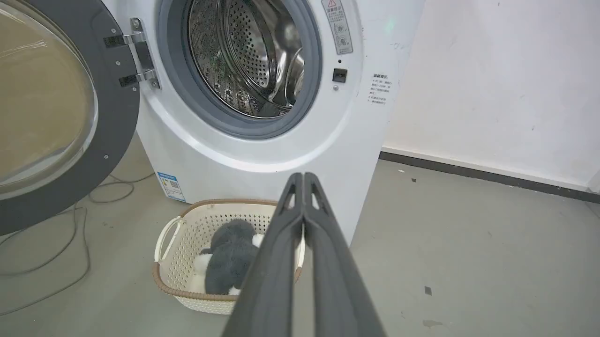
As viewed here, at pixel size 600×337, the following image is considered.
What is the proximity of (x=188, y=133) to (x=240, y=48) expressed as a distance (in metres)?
0.408

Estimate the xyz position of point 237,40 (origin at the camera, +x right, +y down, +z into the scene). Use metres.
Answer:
(-0.212, -0.440, 0.784)

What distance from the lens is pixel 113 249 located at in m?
0.635

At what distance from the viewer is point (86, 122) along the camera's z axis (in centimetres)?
36.2

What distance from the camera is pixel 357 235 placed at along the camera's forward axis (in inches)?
27.94

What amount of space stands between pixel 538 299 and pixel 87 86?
1.098m

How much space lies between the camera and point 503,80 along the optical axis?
2.356 ft

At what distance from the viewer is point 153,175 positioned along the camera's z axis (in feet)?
2.933

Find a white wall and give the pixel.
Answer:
(492, 84)

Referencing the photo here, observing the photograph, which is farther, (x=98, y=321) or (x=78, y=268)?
(x=78, y=268)

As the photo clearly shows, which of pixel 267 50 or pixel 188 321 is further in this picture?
pixel 267 50

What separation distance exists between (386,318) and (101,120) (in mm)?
735

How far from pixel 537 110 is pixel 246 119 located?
0.955 meters

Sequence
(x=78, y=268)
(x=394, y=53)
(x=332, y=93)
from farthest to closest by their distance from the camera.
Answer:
(x=78, y=268), (x=332, y=93), (x=394, y=53)

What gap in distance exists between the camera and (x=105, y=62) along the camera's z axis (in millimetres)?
406

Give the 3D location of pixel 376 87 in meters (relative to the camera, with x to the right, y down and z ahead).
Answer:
(0.123, -0.128, 0.363)

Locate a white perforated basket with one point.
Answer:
(174, 233)

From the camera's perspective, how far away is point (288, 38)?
72.8 cm

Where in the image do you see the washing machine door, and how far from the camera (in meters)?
(113, 112), 0.443 meters

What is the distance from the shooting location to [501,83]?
724 mm
